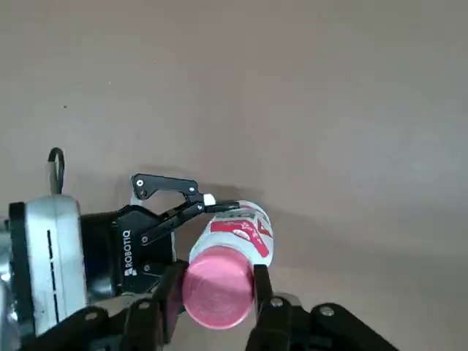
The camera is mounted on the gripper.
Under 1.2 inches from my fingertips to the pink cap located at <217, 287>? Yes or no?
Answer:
yes
